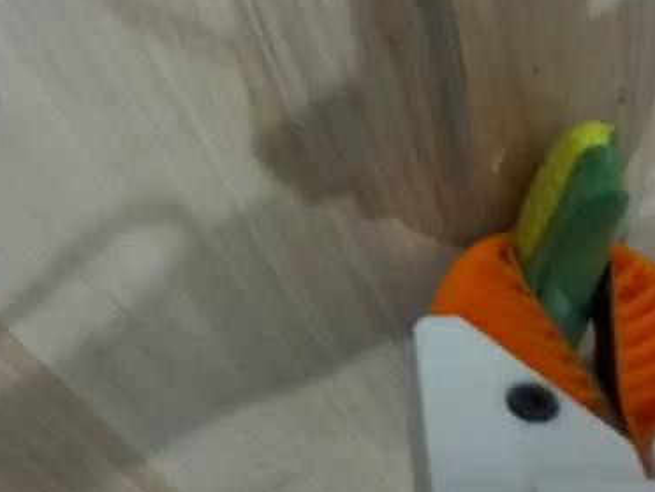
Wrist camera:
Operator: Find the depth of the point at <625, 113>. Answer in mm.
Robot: 177
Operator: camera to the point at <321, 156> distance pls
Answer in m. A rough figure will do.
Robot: 0.17
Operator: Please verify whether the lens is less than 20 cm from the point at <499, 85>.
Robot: Yes.
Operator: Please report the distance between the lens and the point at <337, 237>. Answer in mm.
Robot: 181
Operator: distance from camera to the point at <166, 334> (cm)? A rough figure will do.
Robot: 19
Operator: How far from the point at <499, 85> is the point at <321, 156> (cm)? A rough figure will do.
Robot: 5
